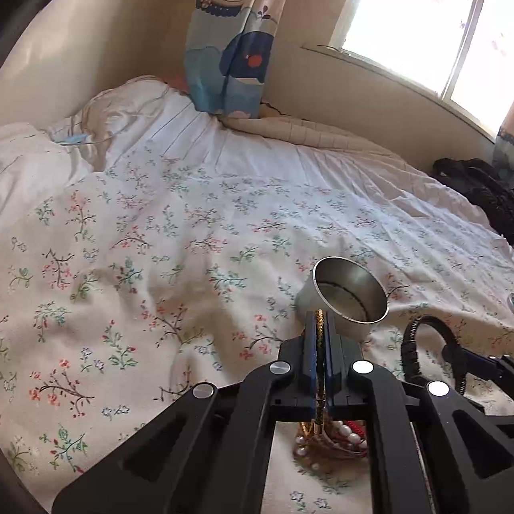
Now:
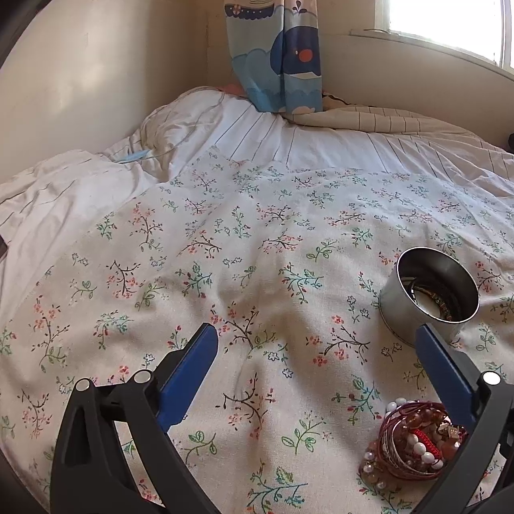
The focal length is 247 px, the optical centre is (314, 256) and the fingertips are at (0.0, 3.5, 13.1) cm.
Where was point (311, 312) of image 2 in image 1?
[236, 310]
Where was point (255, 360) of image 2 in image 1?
[186, 354]
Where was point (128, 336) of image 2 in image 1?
[65, 328]
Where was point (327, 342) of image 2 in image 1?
[252, 337]
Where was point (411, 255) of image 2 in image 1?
[327, 263]
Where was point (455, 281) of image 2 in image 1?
[366, 289]
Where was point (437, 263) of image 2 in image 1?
[350, 272]
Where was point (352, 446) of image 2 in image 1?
[283, 431]
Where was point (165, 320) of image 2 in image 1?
[100, 314]
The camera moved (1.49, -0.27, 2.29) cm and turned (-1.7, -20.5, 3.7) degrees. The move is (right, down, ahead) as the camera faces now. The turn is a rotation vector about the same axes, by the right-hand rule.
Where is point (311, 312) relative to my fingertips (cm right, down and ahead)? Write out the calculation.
Same point in image 1: (236, 310)
Lens distortion: too large to triangulate
Depth ≈ 21.5 cm
Right of the camera = (x - centre x) · depth / focal length = (311 - 314) · 21.5 / 247 = -0.3 cm
Down from the camera = (y - centre y) · depth / focal length = (312 - 256) · 21.5 / 247 = 4.9 cm
Offset = (right, down, depth) - fingertips = (-0.3, 4.9, 21.5) - (0.0, 3.5, 13.1) = (-0.3, 1.4, 8.4) cm
Between the fingers? no
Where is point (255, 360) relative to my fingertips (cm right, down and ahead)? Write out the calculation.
Same point in image 1: (186, 354)
Lens distortion: too large to triangulate
Depth ≈ 19.4 cm
Right of the camera ≈ -5.0 cm
Down from the camera ≈ 8.8 cm
Offset = (right, down, depth) - fingertips = (-5.0, 8.8, 19.4) - (0.0, 3.5, 13.1) = (-5.0, 5.3, 6.3) cm
Between the fingers? no
